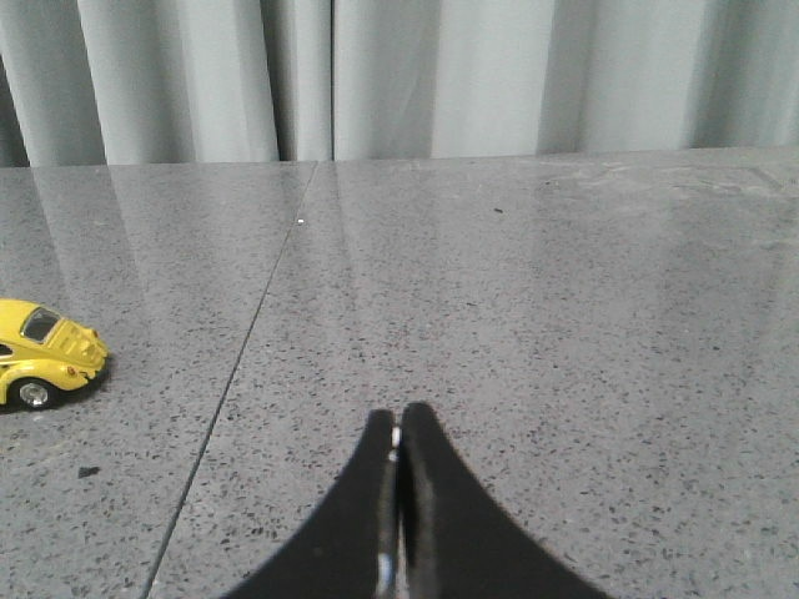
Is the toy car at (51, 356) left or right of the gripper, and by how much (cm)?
left: 15.4 cm
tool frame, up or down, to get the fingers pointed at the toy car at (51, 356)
down
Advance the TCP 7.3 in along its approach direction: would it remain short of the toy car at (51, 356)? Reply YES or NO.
NO
